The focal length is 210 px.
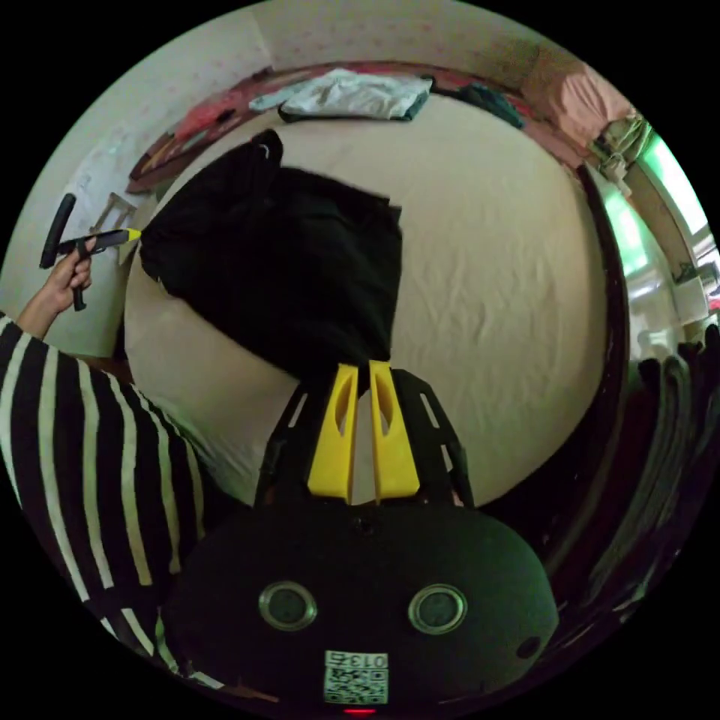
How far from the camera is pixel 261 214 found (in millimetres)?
231

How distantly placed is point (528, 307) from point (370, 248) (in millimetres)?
203

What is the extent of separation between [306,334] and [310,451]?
0.17 meters

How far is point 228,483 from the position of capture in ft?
0.75

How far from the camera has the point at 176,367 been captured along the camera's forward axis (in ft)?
0.79

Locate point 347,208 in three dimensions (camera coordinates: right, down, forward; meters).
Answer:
(-0.019, -0.202, 0.223)

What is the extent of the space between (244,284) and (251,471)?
237mm

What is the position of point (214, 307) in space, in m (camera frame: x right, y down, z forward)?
(-0.201, -0.080, 0.237)

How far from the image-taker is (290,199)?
0.23 meters

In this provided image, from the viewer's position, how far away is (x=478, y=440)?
202 millimetres

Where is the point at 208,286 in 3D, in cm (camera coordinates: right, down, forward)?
(-21.9, -11.4, 23.9)

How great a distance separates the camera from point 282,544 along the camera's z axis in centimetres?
3.9

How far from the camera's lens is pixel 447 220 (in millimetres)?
218

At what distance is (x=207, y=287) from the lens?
0.24 meters

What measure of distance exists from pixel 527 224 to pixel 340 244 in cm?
27.6

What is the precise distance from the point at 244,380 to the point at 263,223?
0.21m

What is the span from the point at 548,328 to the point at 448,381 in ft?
0.51

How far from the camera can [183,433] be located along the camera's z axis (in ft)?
0.77
